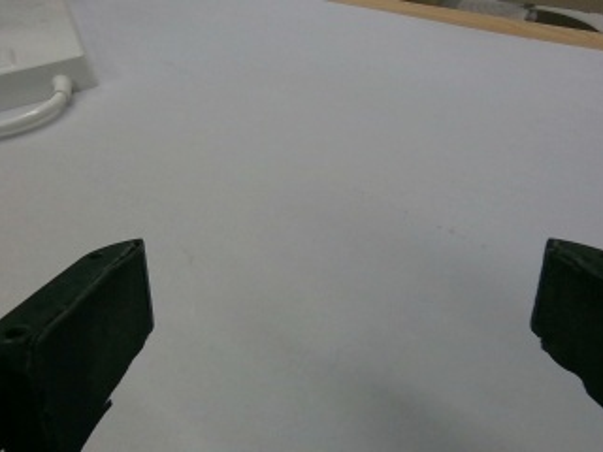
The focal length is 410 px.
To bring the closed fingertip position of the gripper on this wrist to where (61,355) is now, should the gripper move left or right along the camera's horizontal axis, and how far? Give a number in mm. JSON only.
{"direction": "left", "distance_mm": 47}

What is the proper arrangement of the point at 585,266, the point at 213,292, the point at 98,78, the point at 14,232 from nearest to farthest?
the point at 585,266, the point at 213,292, the point at 14,232, the point at 98,78

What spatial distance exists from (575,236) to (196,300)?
16.6 cm

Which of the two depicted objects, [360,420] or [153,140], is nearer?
[360,420]

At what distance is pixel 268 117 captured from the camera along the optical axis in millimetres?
258

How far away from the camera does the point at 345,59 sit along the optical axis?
310 millimetres

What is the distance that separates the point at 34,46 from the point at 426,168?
0.285m

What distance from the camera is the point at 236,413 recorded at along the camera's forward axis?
0.440 feet

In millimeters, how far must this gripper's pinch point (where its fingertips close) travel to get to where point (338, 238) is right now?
73

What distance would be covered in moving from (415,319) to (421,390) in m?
0.027

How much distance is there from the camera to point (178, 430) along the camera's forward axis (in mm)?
131

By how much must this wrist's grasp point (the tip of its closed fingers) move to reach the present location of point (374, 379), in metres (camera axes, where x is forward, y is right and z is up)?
(0.028, 0.015, -0.046)

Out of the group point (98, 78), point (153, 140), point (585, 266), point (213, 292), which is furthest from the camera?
point (98, 78)

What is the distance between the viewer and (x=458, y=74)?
0.285 meters

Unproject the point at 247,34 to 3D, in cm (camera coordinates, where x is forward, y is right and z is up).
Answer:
(35.0, -4.6, 16.4)

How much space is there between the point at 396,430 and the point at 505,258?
0.088m

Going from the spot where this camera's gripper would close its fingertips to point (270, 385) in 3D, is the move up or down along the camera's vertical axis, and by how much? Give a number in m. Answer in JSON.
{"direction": "down", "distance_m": 0.048}

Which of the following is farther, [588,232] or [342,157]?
[342,157]

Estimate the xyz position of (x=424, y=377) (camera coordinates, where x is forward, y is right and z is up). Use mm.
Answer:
(139, 42, -52)

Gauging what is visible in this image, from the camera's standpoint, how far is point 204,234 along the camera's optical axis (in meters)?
0.190

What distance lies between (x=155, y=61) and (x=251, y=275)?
0.233 meters

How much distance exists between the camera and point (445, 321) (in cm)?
15.4

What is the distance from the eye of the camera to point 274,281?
0.558ft

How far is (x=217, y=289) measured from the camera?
6.65 inches

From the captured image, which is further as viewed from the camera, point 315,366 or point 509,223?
point 509,223

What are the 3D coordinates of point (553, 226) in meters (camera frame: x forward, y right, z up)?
(0.184, 0.114, 0.000)

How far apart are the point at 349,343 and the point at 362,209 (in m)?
0.070
